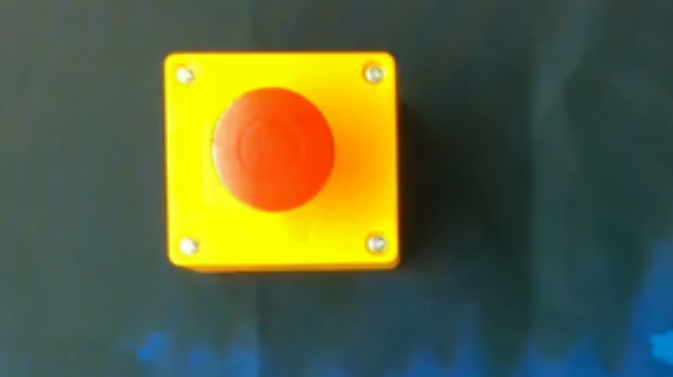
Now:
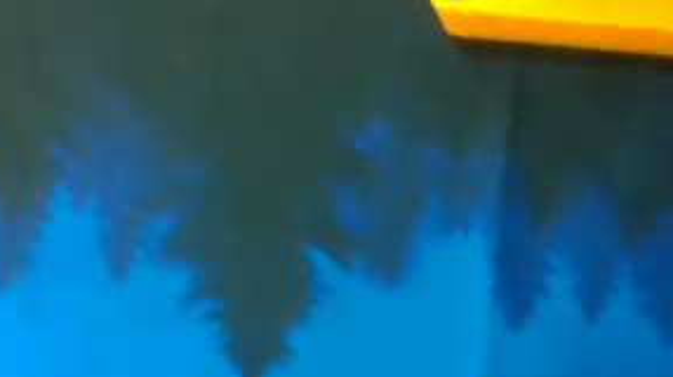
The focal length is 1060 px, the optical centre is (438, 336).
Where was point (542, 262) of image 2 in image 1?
out of view
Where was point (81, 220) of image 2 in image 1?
out of view
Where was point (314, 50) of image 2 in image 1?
[94, 284]
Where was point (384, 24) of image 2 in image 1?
[149, 259]
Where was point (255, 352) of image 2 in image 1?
out of view
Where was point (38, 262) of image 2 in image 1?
out of view
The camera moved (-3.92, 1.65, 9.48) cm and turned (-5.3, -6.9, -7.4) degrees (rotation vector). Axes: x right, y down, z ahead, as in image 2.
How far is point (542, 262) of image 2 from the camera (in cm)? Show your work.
Same point in image 1: out of view, so can't triangulate
Estimated depth ≈ 33.2 cm
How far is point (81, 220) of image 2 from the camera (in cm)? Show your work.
Same point in image 1: out of view, so can't triangulate
Estimated depth ≈ 34.7 cm
